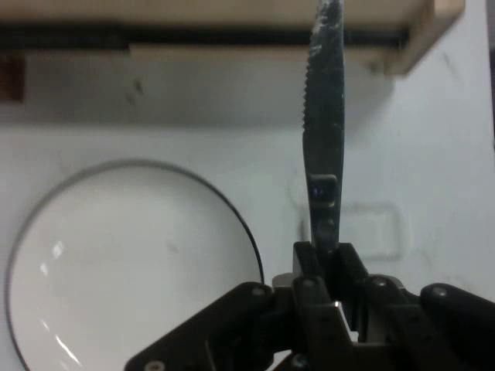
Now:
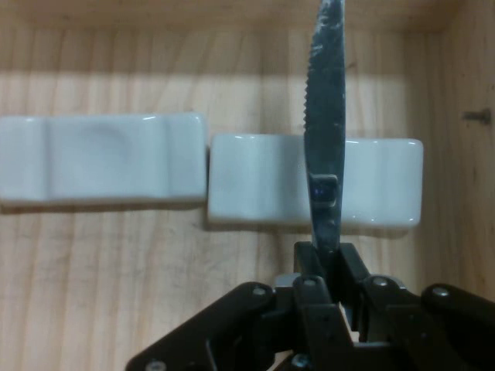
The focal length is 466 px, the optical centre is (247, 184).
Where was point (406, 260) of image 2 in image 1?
out of view
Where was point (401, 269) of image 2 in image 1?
out of view
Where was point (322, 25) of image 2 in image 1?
moved
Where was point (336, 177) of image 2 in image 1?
moved
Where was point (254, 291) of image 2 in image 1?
on the gripper
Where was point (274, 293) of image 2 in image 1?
on the gripper
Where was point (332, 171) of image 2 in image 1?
moved
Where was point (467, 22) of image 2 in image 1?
out of view
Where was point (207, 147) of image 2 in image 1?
out of view
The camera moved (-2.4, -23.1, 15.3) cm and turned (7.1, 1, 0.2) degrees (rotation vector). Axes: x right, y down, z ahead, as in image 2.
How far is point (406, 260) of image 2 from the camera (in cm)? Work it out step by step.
In image 1: out of view, so can't triangulate
Estimated depth ~ 23.4 cm
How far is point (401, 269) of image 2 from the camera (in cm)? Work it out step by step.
In image 1: out of view, so can't triangulate
Estimated depth ~ 23.3 cm
